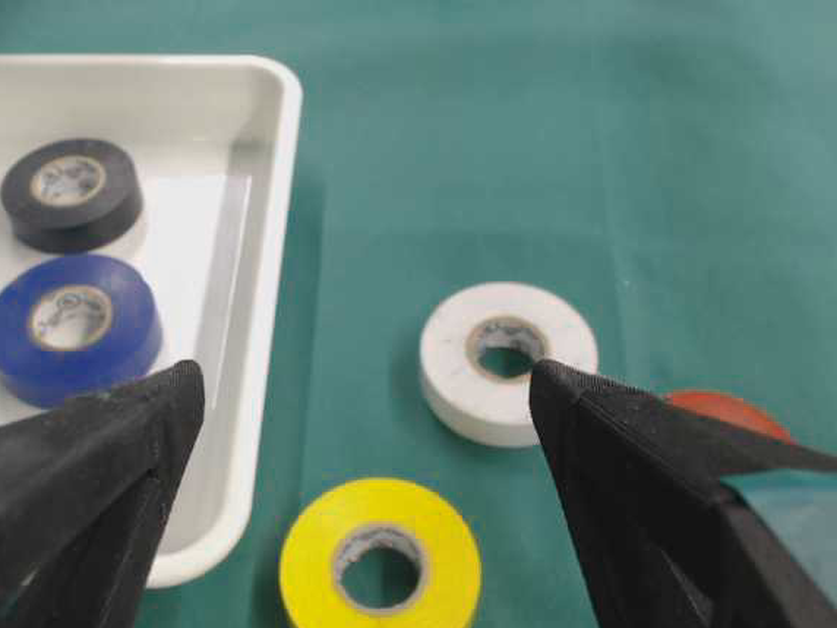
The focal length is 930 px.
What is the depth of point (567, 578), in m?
0.363
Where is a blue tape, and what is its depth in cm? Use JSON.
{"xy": [73, 328], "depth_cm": 43.1}
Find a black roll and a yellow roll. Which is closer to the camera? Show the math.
Black roll: pixel (70, 196), depth ≈ 47.3 cm
Yellow roll: pixel (366, 513), depth ≈ 36.1 cm
Depths: 36.1 < 47.3
Closer to the camera: yellow roll
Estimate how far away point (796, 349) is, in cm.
42.6
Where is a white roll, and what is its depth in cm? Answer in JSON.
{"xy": [523, 318], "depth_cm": 41.7}
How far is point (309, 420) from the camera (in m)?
0.409
